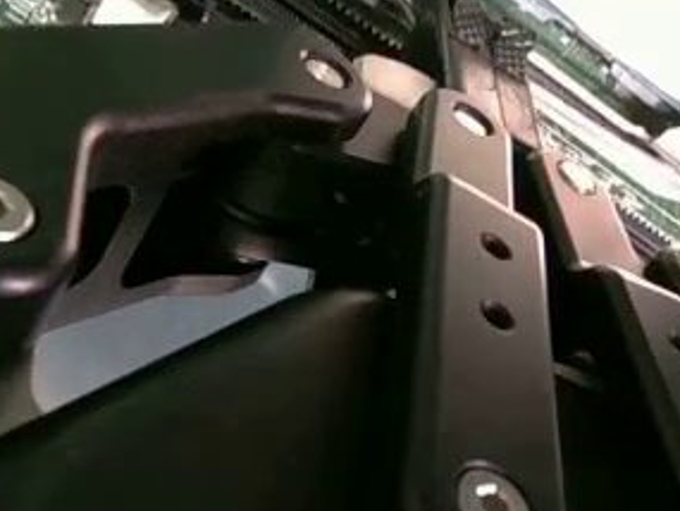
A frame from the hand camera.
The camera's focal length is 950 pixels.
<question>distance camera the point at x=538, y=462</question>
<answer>It's about 3.0in away.</answer>
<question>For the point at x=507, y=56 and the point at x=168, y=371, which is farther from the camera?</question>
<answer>The point at x=507, y=56, it's more distant.</answer>
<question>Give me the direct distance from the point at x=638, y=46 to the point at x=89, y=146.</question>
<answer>About 3.5in apart.</answer>
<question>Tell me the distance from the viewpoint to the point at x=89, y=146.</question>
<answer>Around 3.5in.</answer>
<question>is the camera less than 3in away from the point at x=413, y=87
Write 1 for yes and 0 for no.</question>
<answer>0</answer>
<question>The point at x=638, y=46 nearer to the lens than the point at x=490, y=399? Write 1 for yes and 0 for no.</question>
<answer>0</answer>
